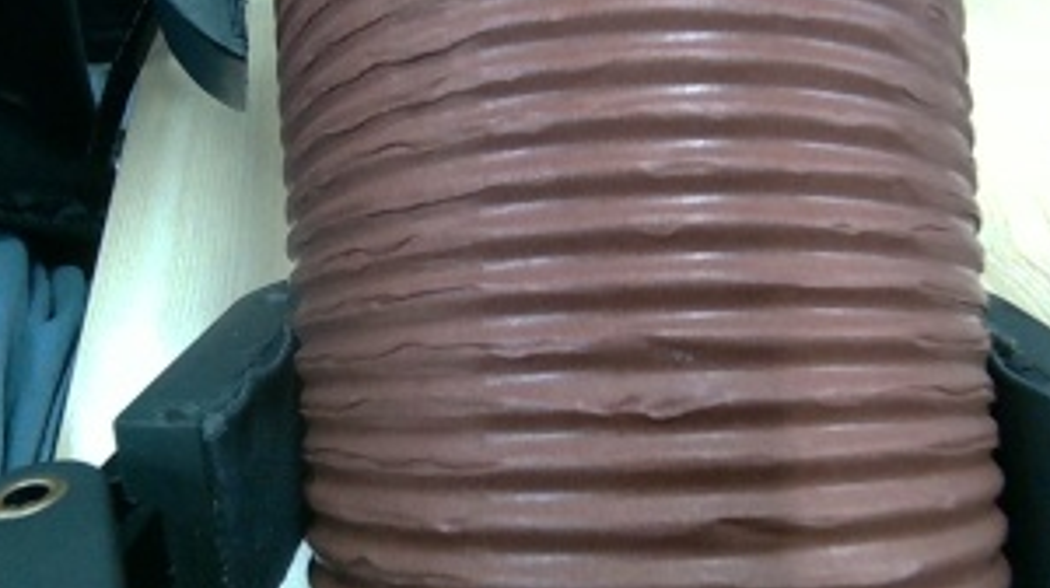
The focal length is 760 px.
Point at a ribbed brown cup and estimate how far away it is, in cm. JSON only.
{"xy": [635, 211], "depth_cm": 5.7}
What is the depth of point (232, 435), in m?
0.065
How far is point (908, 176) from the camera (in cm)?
6.4
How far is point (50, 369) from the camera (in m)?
0.238
